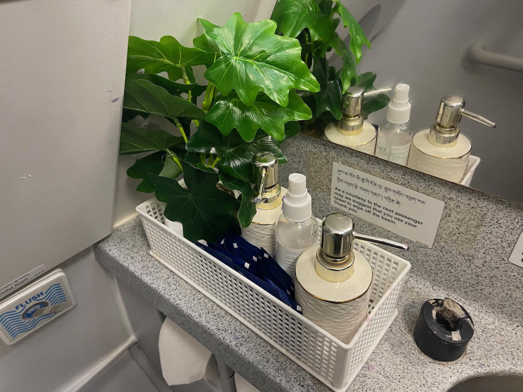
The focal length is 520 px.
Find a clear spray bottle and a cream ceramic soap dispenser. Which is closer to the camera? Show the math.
Clear spray bottle: at (295, 224), depth ≈ 59.0 cm
Cream ceramic soap dispenser: at (336, 278), depth ≈ 53.5 cm
Compare the depths: 53.5 < 59.0
Closer: cream ceramic soap dispenser
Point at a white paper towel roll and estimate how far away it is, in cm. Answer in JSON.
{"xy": [181, 355], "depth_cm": 76.1}
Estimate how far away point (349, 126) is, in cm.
63.2
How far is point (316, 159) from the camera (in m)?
0.68
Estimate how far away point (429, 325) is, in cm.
57.9
